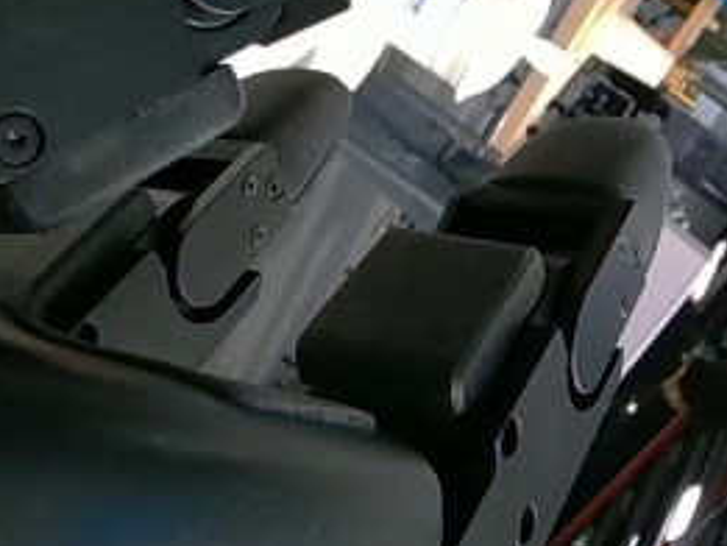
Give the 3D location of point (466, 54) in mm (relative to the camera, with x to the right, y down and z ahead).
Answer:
(54, -114, 562)

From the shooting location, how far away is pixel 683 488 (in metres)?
4.446

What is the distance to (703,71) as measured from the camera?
1.444 meters

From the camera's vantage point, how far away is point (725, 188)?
550.8 cm

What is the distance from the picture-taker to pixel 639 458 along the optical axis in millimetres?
4741

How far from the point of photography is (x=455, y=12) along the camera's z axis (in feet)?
1.810

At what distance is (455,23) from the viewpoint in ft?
1.820

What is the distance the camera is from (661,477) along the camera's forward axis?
4649 mm

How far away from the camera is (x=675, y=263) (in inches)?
61.18

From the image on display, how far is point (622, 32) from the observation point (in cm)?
133.2
